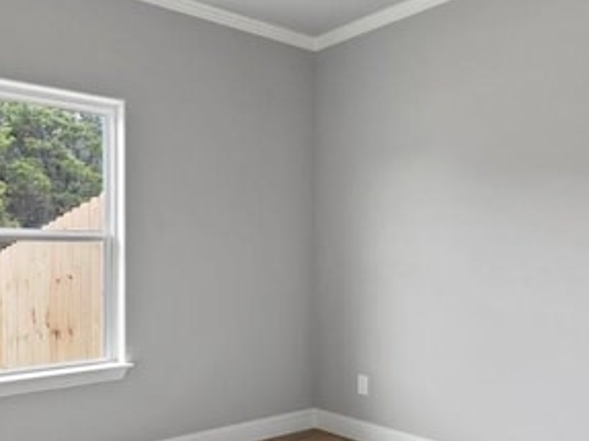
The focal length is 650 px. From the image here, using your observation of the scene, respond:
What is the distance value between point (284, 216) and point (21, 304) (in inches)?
70.5

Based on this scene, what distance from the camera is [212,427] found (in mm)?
3852

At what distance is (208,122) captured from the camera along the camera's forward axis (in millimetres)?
3949

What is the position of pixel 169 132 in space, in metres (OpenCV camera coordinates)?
(-0.73, -0.50, 3.75)

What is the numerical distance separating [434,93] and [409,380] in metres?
1.67

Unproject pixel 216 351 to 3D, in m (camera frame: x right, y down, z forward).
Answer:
(-0.48, 0.80, 3.91)

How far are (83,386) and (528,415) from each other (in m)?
2.28

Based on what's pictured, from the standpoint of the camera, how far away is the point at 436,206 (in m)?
3.80

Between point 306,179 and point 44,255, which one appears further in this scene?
point 306,179

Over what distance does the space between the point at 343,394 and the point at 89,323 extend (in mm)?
1740

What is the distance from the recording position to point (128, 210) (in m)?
3.55

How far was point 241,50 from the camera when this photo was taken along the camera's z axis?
4152 mm

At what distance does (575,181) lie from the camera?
3.25 metres

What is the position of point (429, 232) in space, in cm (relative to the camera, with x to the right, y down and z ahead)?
(77, 8, 382)

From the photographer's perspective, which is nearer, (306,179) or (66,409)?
(66,409)

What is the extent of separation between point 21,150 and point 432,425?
8.84ft

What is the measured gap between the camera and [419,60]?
392cm

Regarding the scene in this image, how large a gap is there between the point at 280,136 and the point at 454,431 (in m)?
2.10

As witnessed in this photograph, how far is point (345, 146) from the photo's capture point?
4.31 meters

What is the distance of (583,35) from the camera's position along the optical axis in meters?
3.25
